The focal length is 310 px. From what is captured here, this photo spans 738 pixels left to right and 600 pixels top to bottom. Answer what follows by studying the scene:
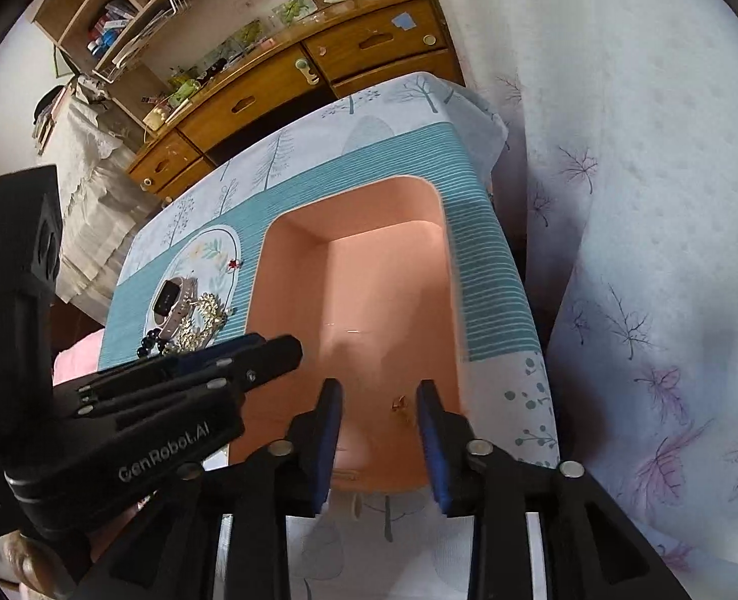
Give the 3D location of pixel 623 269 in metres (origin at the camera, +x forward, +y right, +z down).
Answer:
(0.193, 0.211, -0.029)

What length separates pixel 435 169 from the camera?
241mm

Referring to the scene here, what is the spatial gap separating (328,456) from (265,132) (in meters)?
1.01

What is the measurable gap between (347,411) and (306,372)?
0.135 ft

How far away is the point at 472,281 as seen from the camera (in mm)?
187

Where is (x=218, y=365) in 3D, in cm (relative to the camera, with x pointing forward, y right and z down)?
(10.5, -5.7, 2.4)

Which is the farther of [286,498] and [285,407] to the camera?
[285,407]

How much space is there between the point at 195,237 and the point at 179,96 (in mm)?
1111

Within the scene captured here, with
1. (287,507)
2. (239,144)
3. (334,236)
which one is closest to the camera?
(287,507)

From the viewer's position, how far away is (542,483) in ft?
0.20

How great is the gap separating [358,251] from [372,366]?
0.09 meters

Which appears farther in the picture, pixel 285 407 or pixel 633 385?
pixel 633 385

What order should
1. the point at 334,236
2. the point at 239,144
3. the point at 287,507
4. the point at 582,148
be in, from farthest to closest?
1. the point at 239,144
2. the point at 582,148
3. the point at 334,236
4. the point at 287,507

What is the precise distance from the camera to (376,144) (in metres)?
0.29

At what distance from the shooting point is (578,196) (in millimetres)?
365

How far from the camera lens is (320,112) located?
0.38 meters

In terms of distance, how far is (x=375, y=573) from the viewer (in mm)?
131

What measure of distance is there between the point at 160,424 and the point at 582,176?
0.49 m

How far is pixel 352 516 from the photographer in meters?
0.15

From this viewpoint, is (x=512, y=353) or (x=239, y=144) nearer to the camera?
(x=512, y=353)

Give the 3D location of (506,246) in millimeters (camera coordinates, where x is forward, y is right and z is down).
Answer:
(193, 93, -37)

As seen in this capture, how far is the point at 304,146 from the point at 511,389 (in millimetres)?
353

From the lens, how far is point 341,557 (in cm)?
14.3
